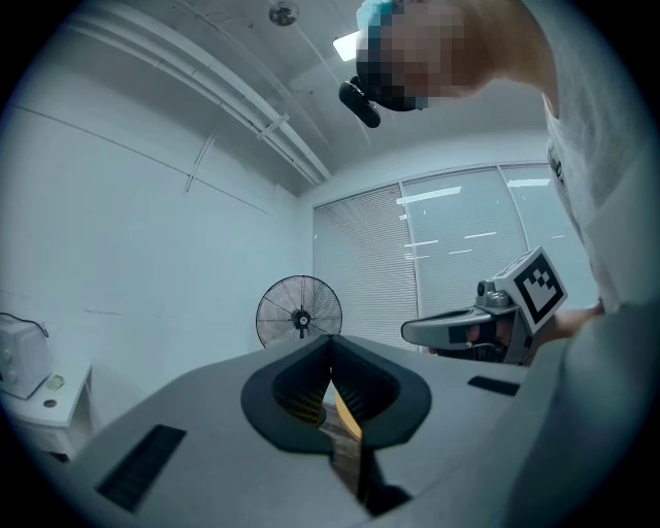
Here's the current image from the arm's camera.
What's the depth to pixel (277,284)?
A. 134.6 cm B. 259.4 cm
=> A.
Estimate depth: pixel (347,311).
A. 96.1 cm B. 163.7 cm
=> B.
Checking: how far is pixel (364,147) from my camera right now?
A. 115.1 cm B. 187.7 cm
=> B.
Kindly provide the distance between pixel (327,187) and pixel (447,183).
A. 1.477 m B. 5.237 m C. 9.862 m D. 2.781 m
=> A.
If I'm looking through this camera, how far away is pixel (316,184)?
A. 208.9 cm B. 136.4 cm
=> A.
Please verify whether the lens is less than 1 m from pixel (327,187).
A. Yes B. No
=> B.
